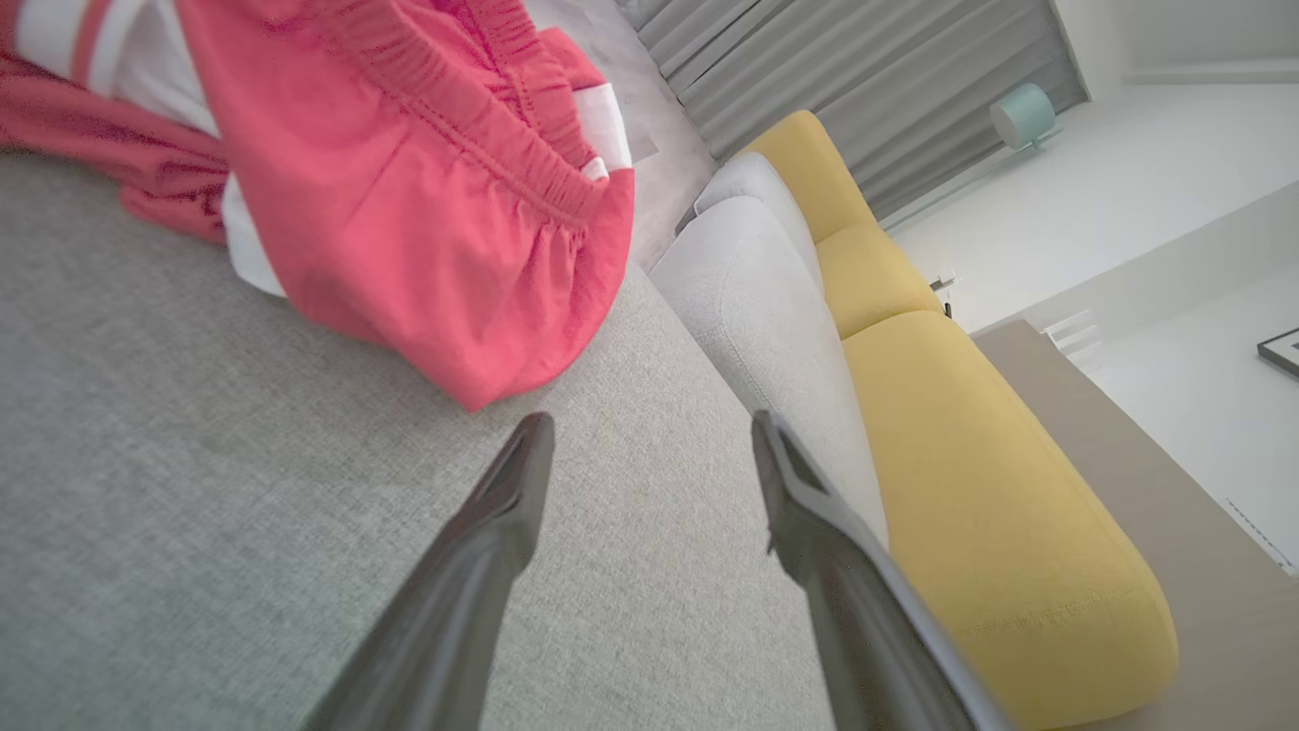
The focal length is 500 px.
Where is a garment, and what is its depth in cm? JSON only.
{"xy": [406, 194], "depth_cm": 12.2}
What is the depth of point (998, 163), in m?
3.001
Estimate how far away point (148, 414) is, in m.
0.107
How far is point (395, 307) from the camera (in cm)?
12.0
